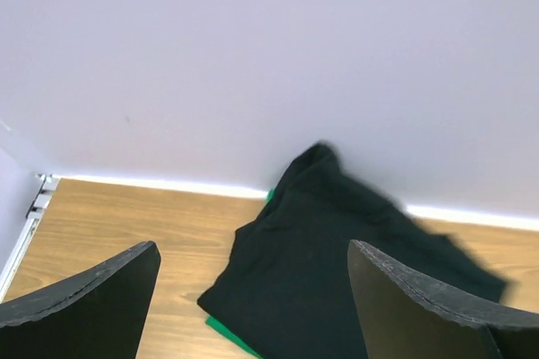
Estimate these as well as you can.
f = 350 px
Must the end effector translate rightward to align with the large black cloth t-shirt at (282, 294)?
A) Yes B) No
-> A)
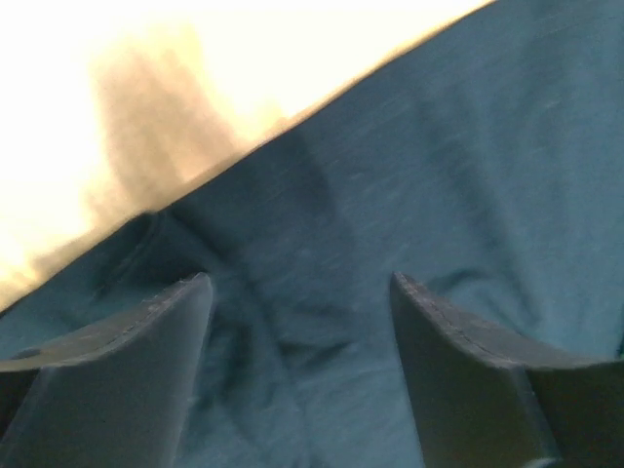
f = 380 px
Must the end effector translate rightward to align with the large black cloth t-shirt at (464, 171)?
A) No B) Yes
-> B)
